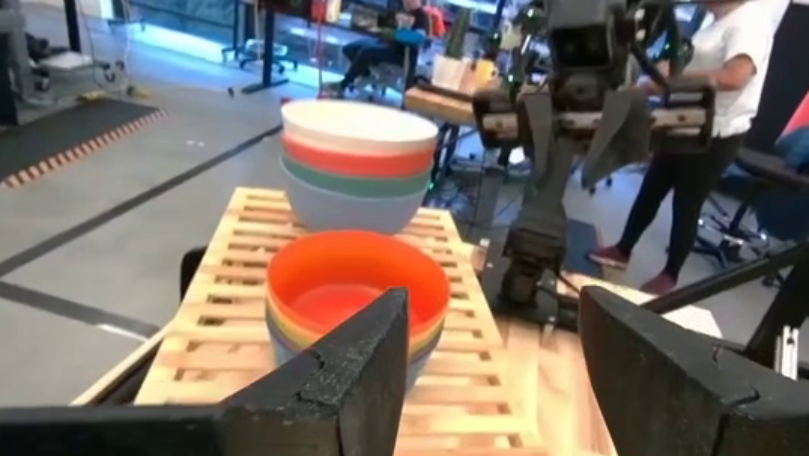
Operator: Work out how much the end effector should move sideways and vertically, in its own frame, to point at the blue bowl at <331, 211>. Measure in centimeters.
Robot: Left by 12.1 cm / down by 8.4 cm
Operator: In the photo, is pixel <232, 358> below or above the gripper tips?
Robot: Below
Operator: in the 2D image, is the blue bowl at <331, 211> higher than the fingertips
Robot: Yes
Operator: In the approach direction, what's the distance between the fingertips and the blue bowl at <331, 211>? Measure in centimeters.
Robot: 32.4 cm
